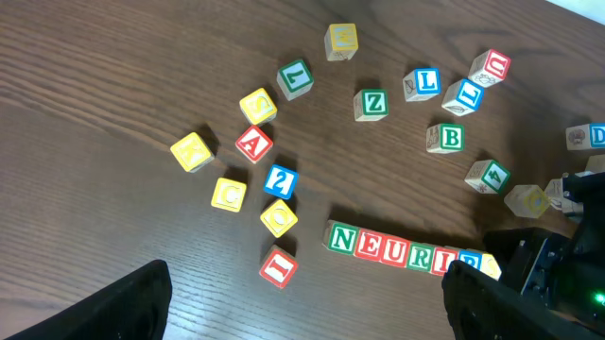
> What distance along the pointing axis separates the jaws from the cube? (Unit: cm) Leave out the unit.
22.9
> does the tool need to go right to center on the cube
No.
